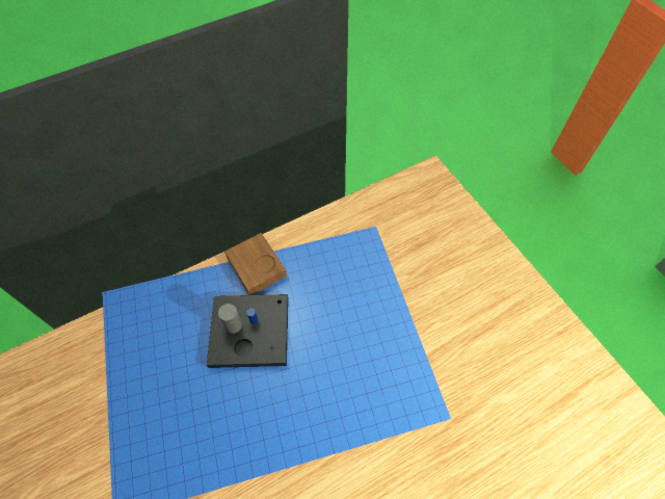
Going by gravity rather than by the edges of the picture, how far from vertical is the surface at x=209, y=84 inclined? roughly 0°
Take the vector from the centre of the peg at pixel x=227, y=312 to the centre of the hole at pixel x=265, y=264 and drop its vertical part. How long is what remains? roughly 0.110 metres
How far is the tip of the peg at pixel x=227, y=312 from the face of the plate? roughly 0.049 metres
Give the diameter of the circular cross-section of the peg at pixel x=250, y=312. roughly 0.013 metres
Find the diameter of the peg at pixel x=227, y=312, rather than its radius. roughly 0.027 metres
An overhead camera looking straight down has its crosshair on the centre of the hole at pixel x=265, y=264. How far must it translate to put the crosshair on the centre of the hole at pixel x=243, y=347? roughly 0.140 metres
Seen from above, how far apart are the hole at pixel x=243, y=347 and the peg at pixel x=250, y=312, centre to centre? roughly 0.046 metres
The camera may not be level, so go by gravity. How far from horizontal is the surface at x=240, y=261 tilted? roughly 0°
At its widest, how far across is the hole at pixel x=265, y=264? roughly 0.034 metres
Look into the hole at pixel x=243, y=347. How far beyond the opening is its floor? roughly 0.010 metres
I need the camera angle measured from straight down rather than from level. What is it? roughly 31°
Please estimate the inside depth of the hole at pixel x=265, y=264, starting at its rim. roughly 0.004 metres
